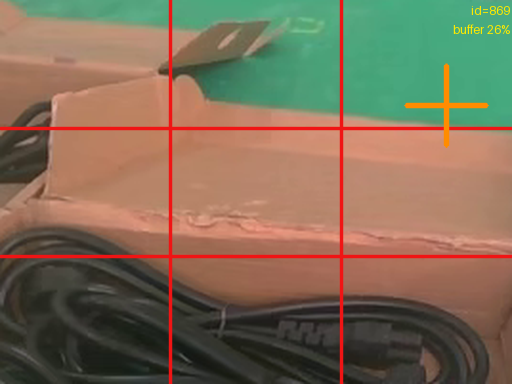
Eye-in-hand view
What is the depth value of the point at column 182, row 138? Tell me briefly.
About 506mm.

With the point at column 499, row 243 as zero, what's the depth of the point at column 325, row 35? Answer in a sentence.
It's 383mm deeper.

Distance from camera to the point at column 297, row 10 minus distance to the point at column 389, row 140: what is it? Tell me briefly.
About 256mm.

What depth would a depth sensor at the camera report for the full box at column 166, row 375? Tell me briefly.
Depth: 287mm.

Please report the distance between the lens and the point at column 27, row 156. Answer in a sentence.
I'd estimate 451mm.

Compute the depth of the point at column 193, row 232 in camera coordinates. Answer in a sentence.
I'd estimate 347mm.

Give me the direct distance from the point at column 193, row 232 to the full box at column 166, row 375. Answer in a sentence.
My estimate is 78mm.

